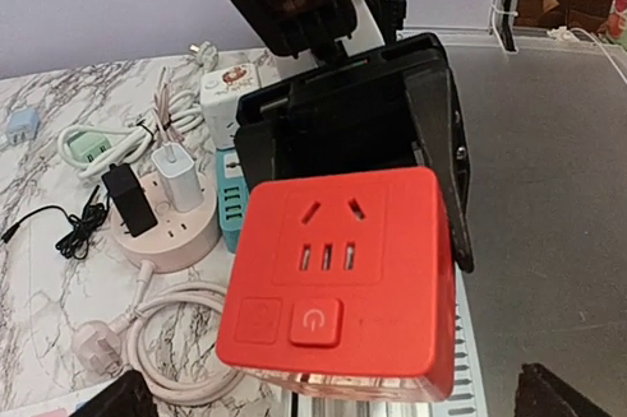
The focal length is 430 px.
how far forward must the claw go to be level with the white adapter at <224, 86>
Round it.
32 cm.

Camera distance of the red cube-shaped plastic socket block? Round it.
10 cm.

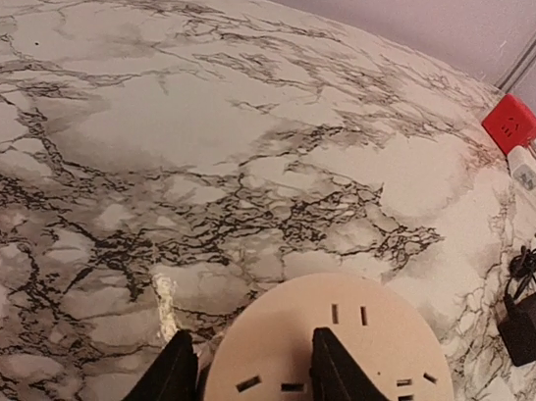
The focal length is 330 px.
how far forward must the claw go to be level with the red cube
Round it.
26 cm.

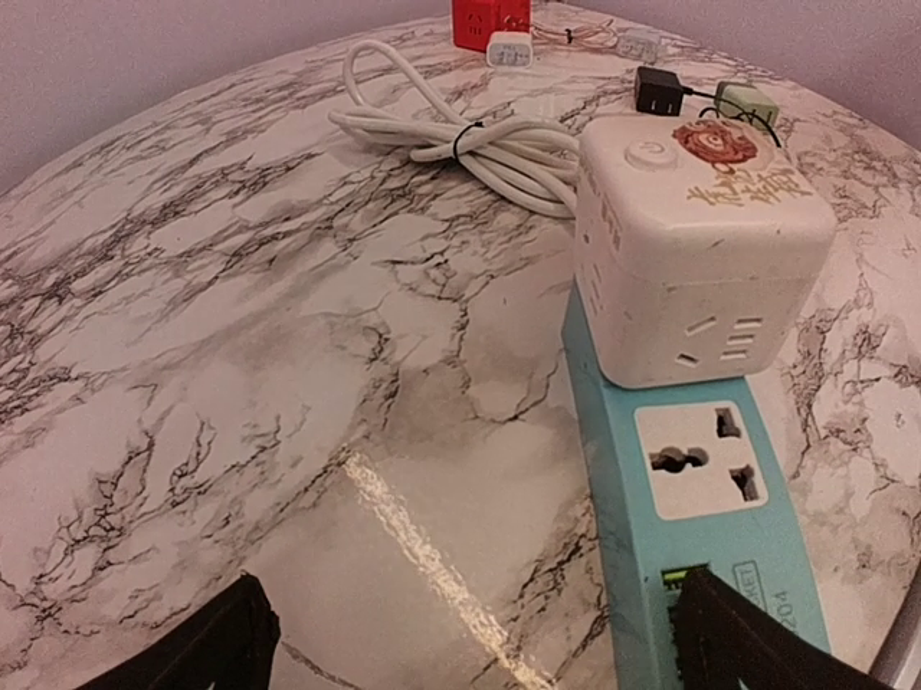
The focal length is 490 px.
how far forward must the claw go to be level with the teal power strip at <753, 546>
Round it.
1 cm.

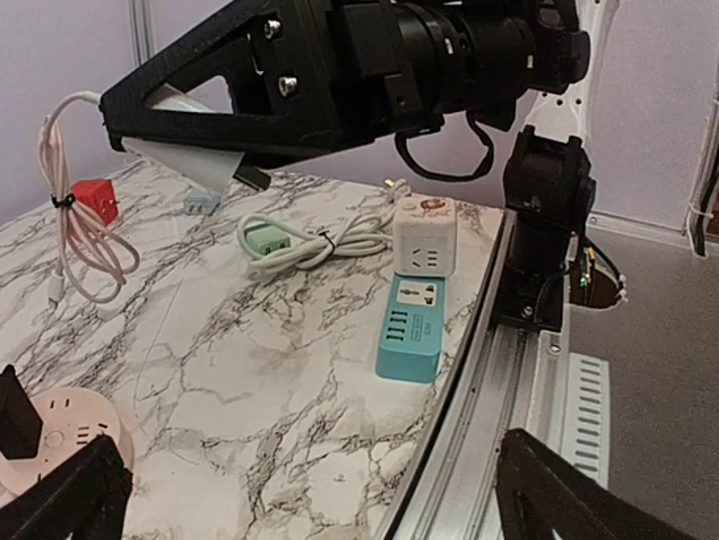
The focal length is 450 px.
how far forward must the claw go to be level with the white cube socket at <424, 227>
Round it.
28 cm.

